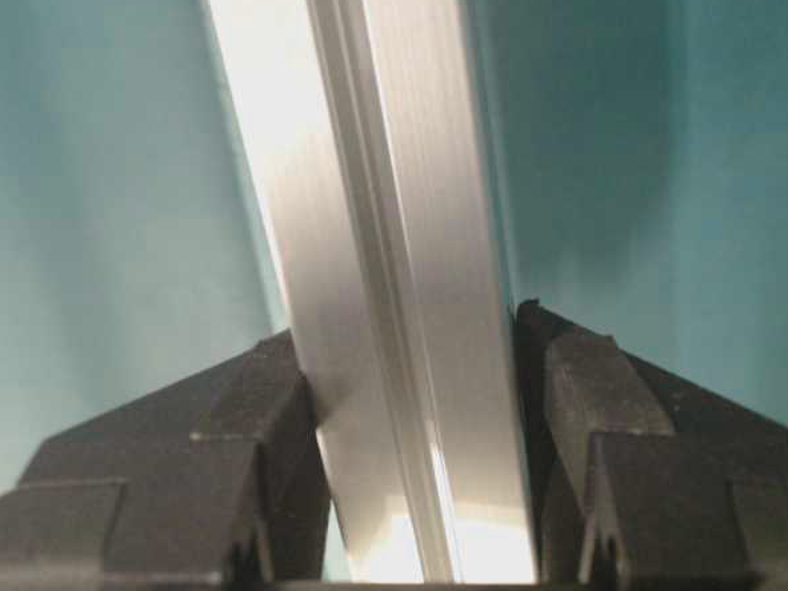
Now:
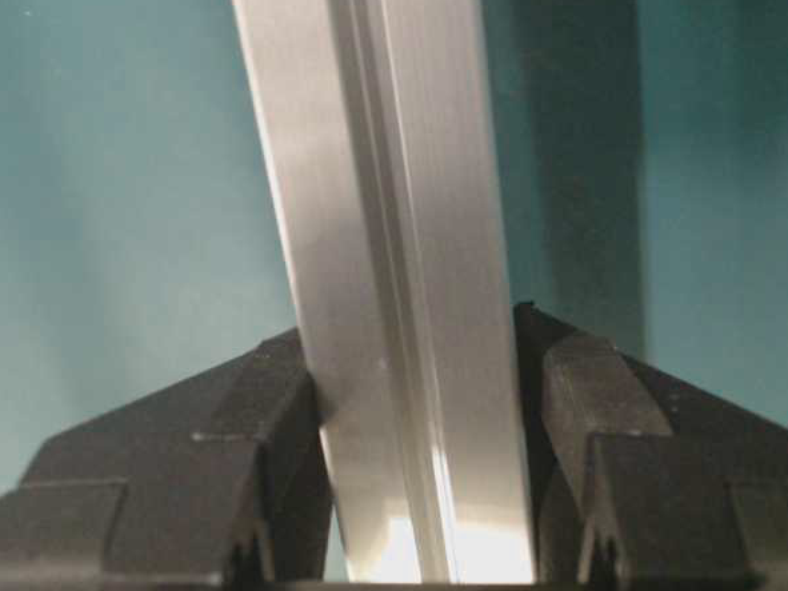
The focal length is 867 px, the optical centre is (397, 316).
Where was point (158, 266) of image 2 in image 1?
[118, 216]
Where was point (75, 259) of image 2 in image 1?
[51, 210]
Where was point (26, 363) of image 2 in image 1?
[11, 295]
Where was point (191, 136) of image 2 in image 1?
[144, 113]
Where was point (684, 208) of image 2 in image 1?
[528, 174]
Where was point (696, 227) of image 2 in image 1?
[538, 188]
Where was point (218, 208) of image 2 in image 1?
[166, 170]
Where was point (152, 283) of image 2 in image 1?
[114, 230]
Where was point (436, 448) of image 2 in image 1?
moved
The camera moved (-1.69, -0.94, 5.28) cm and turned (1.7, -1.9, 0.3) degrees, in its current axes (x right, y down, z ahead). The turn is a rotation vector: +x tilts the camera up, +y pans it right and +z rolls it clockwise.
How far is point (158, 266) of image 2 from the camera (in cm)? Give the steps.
In image 1: (118, 216)
Lens distortion: small
Corrected for the turn = (118, 216) rotated by (-1.7, 1.9, -0.3) degrees = (150, 244)
Disparity in y = 244 − 266 = -22 px
Pixels from centre = 244 − 316 = -72 px
Depth = (focal length × move down − pixels from centre × move ahead) ÷ disparity = (867 × (-0.94) − (-72) × 5.28) ÷ (-22) = (-814.98 − (-380.16)) ÷ (-22) = -434.82 ÷ (-22) = 19.8 cm
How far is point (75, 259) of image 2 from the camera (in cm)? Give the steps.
In image 1: (51, 210)
Lens distortion: small
Corrected for the turn = (51, 210) rotated by (-1.7, 1.9, -0.3) degrees = (84, 239)
Disparity in y = 239 − 259 = -20 px
Pixels from centre = 239 − 316 = -77 px
Depth = (focal length × move down − pixels from centre × move ahead) ÷ disparity = (867 × (-0.94) − (-77) × 5.28) ÷ (-20) = (-814.98 − (-406.56)) ÷ (-20) = -408.42 ÷ (-20) = 20.4 cm
